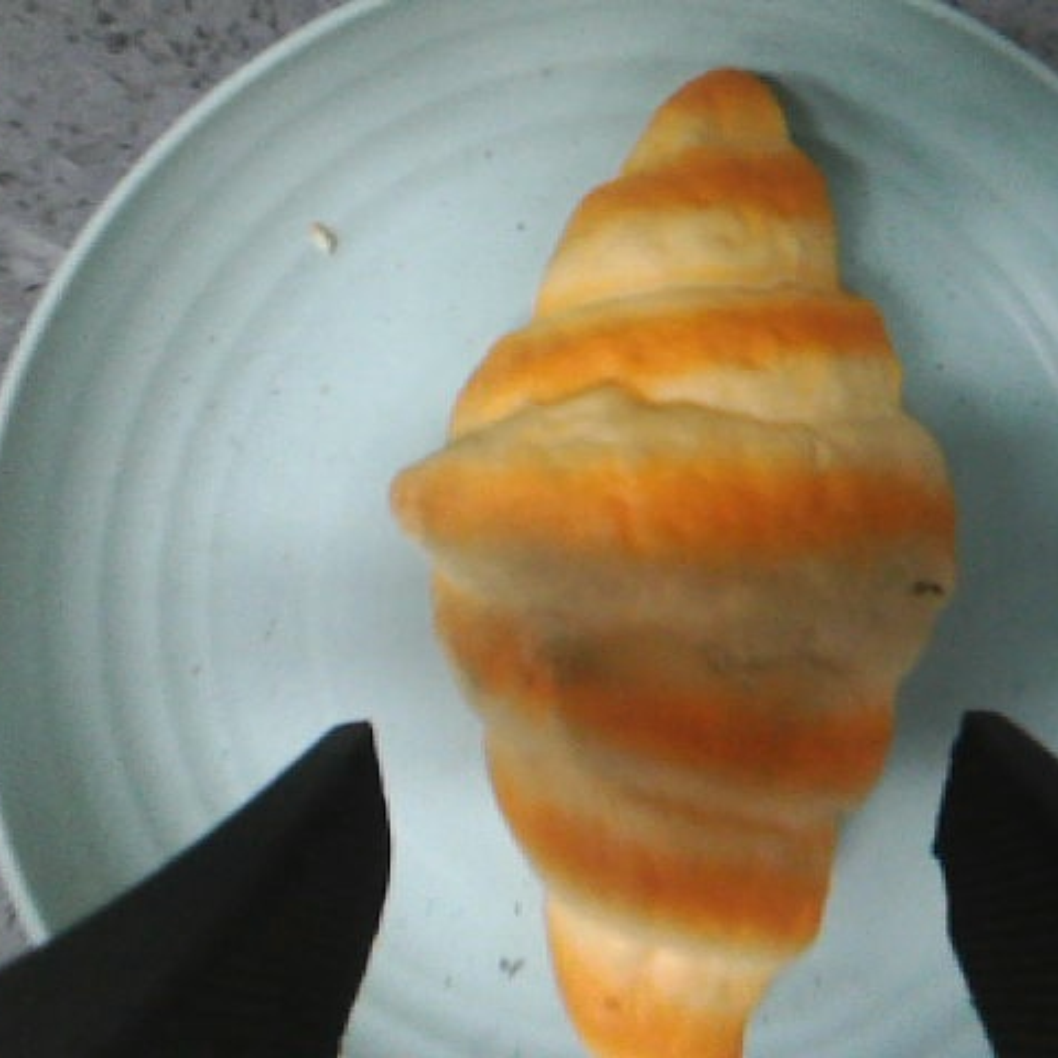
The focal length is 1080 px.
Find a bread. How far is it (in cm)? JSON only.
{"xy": [684, 516], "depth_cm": 13.3}
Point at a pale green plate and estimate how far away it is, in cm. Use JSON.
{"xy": [199, 594], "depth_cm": 17.3}
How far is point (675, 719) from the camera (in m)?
0.14
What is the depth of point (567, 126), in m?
0.18
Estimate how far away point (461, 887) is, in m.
0.18
